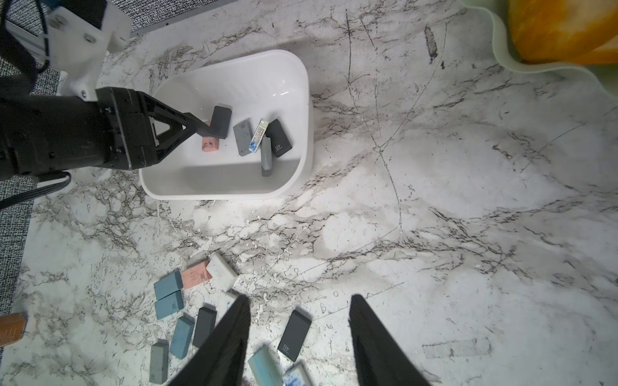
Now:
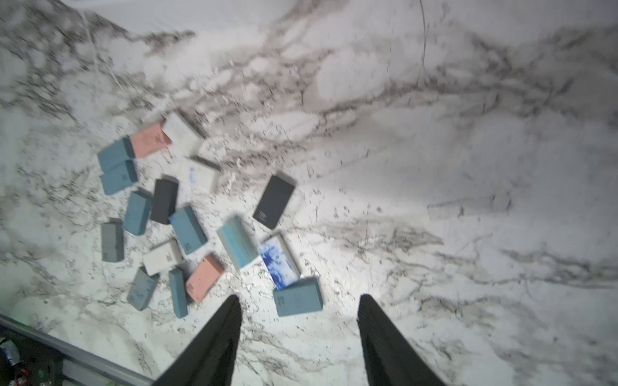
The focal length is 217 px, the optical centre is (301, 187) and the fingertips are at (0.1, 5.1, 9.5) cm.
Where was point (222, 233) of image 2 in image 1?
[253, 363]
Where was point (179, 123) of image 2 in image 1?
[218, 262]
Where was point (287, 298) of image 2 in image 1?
out of view
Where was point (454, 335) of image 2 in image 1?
out of view
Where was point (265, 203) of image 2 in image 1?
[287, 335]
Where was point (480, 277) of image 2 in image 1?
out of view
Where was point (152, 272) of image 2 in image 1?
out of view
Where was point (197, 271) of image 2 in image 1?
out of view
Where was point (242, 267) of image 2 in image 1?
out of view
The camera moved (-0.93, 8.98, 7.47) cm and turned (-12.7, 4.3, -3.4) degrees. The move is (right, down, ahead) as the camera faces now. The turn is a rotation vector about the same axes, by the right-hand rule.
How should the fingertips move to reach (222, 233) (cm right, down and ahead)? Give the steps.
In image 1: (253, 363)
Lens distortion: small, but non-square pixels can throw off triangulation
Depth ≈ 21.8 cm
Right of the camera ≈ -7.9 cm
Down from the camera ≈ 4.3 cm
From the fingertips = (right, down, depth) - fingertips = (-7.9, 4.3, 21.8) - (0.1, 5.1, 9.5) = (-8.0, -0.8, 12.3) cm
Is that point where the fingertips would close? no
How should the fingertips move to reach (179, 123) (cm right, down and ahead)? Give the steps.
In image 1: (218, 262)
Lens distortion: small, but non-square pixels can throw off triangulation
Depth ≈ 23.7 cm
Right of the camera ≈ -13.3 cm
Down from the camera ≈ -6.5 cm
From the fingertips = (right, down, depth) - fingertips = (-13.3, -6.5, 23.7) - (0.1, 5.1, 9.5) = (-13.4, -11.6, 14.2) cm
Is that point where the fingertips would close? no
